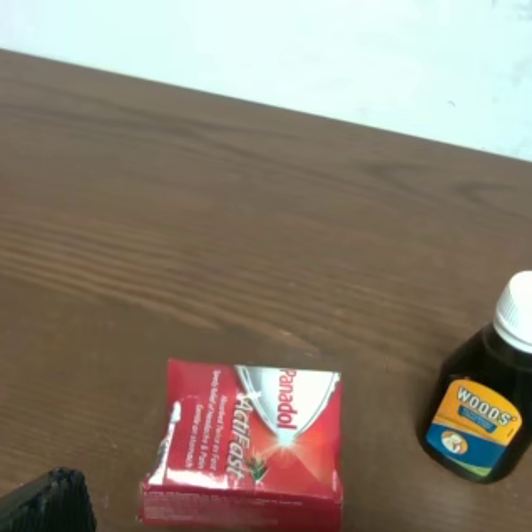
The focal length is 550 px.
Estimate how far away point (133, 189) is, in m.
0.43
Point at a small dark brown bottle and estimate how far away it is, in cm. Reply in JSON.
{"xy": [485, 419], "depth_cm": 24.7}
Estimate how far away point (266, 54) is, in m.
0.56
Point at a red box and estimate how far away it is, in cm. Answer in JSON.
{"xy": [248, 457], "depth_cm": 23.3}
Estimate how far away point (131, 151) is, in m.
0.48
